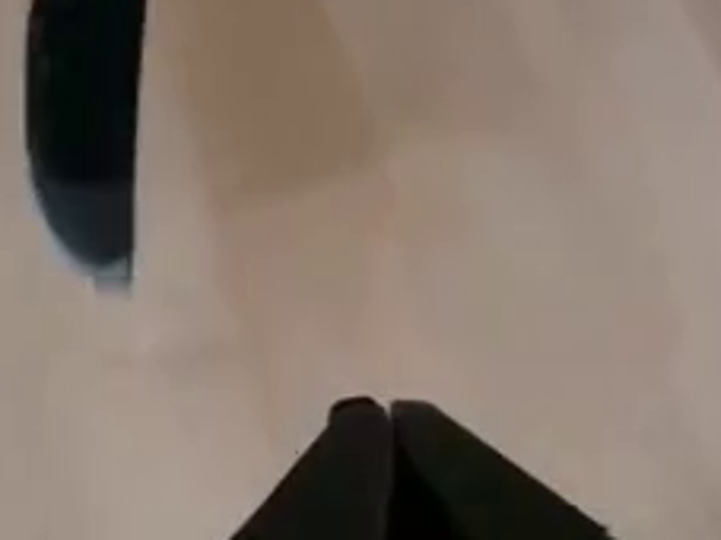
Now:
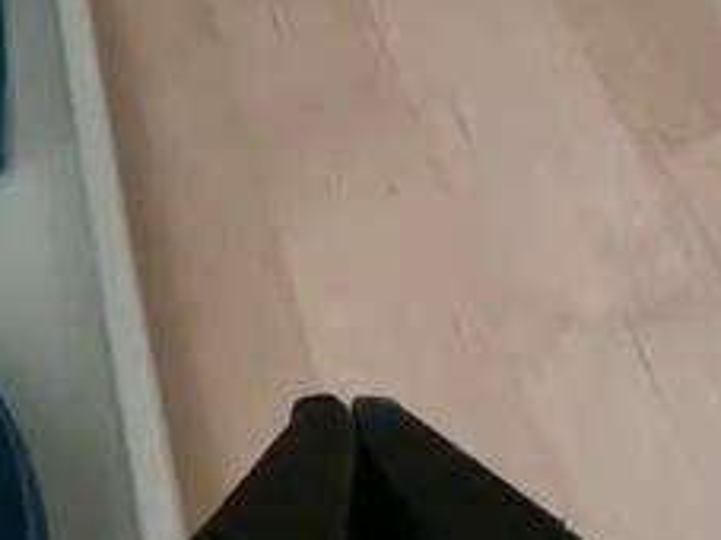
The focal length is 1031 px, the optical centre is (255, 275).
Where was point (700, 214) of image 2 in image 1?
[252, 271]
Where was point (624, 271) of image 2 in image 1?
[178, 315]
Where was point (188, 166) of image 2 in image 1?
out of view
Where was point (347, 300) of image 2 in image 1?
out of view
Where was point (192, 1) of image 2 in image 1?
out of view
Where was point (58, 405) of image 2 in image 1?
out of view
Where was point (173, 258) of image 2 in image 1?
out of view
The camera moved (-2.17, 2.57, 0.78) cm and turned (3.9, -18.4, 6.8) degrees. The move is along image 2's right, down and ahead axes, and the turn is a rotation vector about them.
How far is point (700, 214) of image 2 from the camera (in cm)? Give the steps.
Same point in image 1: (252, 271)
Lens distortion: small
Corrected for the turn = (252, 271) rotated by (-3.9, 18.4, -6.8) degrees = (598, 323)
Disparity in y = 323 - 214 = 109 px
Pixels from centre = 323 - 275 = 48 px
Depth = (focal length * move down - pixels from centre * move ahead) / disparity = (1031 * 2.57 - 48 * 0.78) / 109 = (2649.67 - 37.44) / 109 = 2612.23 / 109 = 24.0 cm
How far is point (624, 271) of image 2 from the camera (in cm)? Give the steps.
Same point in image 1: (178, 315)
Lens distortion: small
Corrected for the turn = (178, 315) rotated by (-3.9, 18.4, -6.8) degrees = (524, 377)
Disparity in y = 377 - 271 = 106 px
Pixels from centre = 377 - 275 = 102 px
Depth = (focal length * move down - pixels from centre * move ahead) / disparity = (1031 * 2.57 - 102 * 0.78) / 106 = (2649.67 - 79.56) / 106 = 2570.11 / 106 = 24.2 cm
